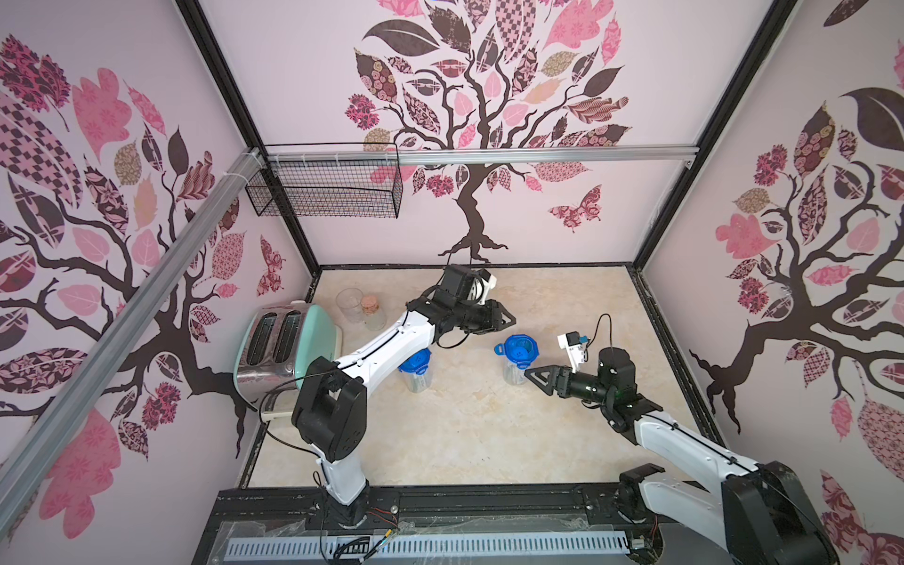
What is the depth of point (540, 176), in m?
1.033
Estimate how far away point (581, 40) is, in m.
0.759
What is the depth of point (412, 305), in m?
0.632
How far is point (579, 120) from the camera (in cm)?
89.8
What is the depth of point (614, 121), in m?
0.902
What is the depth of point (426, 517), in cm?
74.6
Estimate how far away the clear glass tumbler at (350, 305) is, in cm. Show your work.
Actual span ~ 11.7 cm
Opposite edges: (350, 287), (350, 323)
Apparent span = 323 - 287 = 36 px
Focal length ~ 340 px
Distance from the camera = focal length * actual span / apparent span = 340 * 11.7 / 36 = 110.5 cm
